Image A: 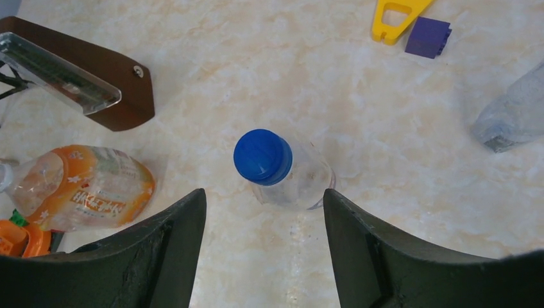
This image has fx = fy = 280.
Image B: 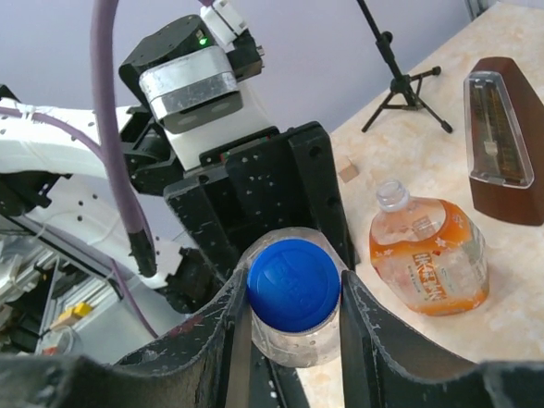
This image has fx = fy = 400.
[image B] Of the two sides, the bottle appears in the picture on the right.
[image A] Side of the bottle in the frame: left.
